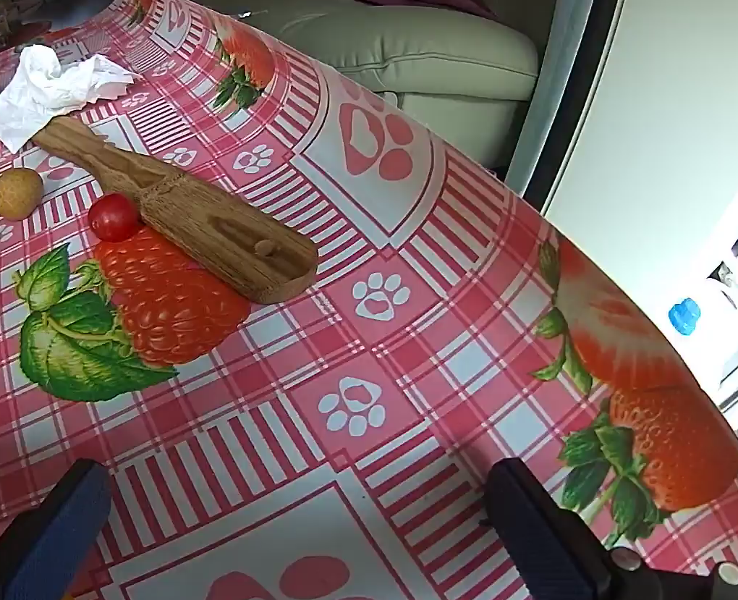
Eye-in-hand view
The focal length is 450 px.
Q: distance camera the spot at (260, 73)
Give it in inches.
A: 8.2
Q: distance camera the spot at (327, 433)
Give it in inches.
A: 4.7
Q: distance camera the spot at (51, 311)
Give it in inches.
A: 5.1
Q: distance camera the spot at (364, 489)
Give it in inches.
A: 4.4
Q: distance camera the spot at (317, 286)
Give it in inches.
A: 6.0
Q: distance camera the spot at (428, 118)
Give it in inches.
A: 25.8
